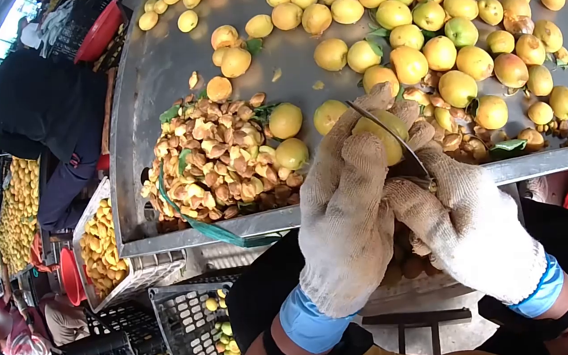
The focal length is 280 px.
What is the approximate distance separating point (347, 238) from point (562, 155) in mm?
289

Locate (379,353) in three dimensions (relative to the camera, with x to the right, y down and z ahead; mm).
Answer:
(133, 272, 342)

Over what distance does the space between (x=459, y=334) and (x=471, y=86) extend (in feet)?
2.359

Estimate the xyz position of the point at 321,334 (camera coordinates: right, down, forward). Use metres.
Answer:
(0.024, 0.125, 0.193)

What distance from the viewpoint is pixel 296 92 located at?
1.398 ft

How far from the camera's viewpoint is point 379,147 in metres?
0.152

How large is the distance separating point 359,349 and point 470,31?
0.430 metres

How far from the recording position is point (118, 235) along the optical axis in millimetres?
490

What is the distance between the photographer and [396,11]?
31.5 centimetres

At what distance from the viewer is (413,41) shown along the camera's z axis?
30.8 centimetres

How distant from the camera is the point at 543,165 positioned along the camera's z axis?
0.670 ft

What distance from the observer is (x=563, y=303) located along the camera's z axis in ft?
0.367

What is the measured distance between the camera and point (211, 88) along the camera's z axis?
0.445 m

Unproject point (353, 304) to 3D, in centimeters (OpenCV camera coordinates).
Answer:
(4.8, 9.5, 18.4)

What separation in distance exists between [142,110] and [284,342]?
582 millimetres

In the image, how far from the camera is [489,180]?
0.491ft

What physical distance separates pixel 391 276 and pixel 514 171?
0.408 m

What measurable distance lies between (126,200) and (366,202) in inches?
21.90
